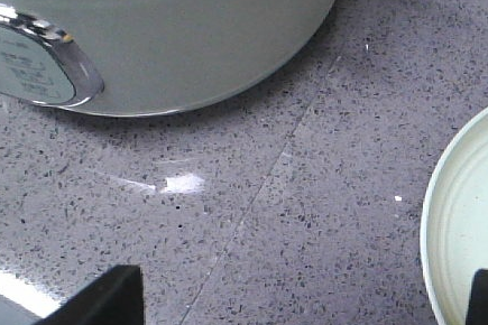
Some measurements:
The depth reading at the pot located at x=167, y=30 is 9.0 inches.
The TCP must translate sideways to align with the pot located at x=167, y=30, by 2.2 inches left.
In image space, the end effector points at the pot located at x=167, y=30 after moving up.
